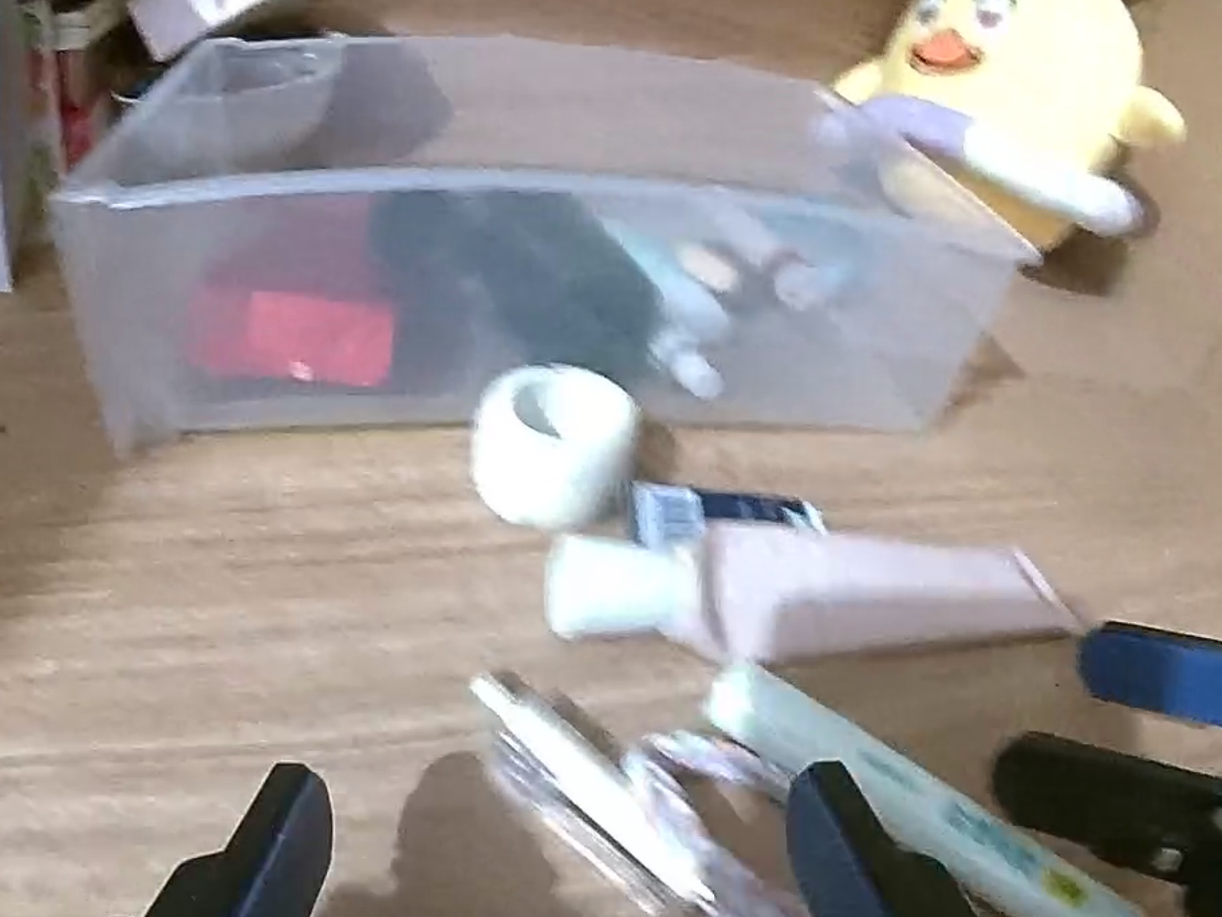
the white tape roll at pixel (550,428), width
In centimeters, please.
approx. 3.8 cm
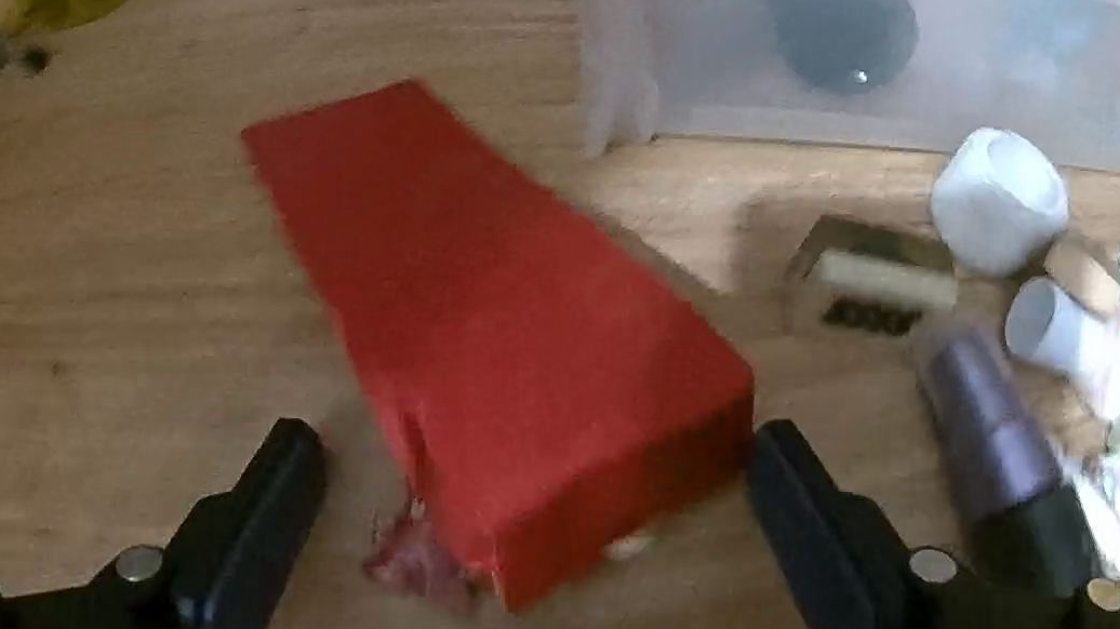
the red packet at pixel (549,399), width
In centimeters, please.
approx. 5.6 cm
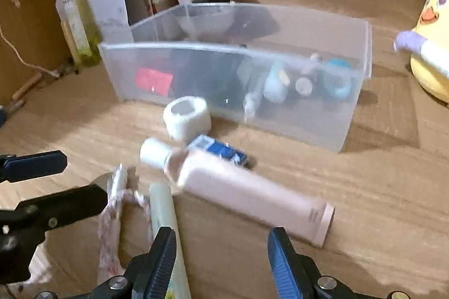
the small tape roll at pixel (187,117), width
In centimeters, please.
approx. 3.7 cm
